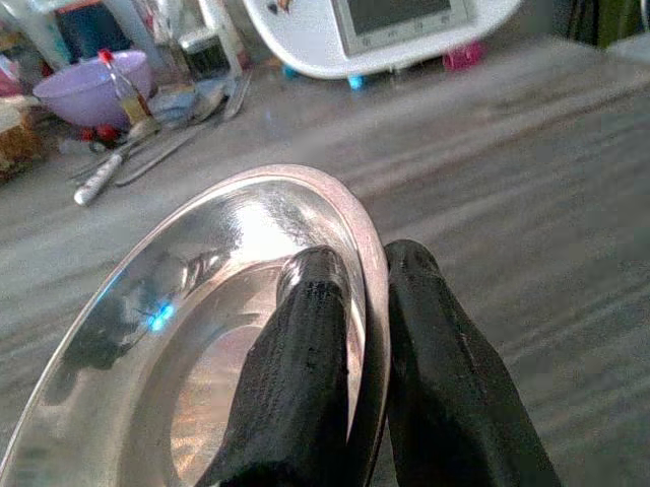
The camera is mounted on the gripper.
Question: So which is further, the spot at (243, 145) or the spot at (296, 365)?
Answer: The spot at (243, 145)

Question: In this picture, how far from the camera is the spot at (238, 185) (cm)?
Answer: 15.0 centimetres

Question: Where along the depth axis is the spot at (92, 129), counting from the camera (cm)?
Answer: 47.3 centimetres

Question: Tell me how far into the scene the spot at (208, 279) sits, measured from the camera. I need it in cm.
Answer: 16.9 centimetres

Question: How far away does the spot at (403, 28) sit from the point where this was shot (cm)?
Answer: 36.9 centimetres

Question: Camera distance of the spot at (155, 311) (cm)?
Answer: 16.9 centimetres

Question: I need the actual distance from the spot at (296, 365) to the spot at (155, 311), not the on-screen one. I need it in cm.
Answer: 12.6 centimetres

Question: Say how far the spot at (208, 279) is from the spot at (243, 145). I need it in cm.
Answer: 21.1 centimetres

